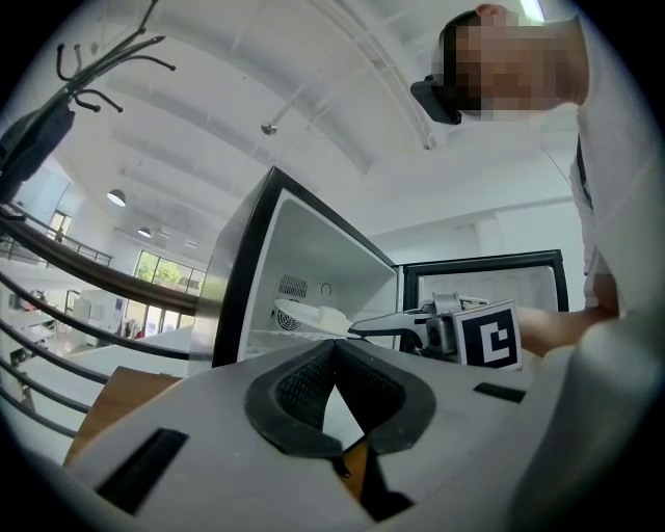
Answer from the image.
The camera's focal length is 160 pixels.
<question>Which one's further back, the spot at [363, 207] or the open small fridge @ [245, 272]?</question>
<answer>The spot at [363, 207] is the more distant one.</answer>
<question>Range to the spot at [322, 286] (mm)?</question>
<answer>Roughly 514 mm.</answer>
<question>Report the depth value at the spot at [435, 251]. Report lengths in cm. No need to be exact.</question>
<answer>Around 359 cm.</answer>
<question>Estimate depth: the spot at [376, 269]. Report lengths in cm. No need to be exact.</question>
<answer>About 44 cm.</answer>
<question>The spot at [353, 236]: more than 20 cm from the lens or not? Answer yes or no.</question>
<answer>yes</answer>
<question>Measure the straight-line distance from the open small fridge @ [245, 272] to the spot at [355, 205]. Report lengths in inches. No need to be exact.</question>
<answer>That's roughly 138 in.</answer>
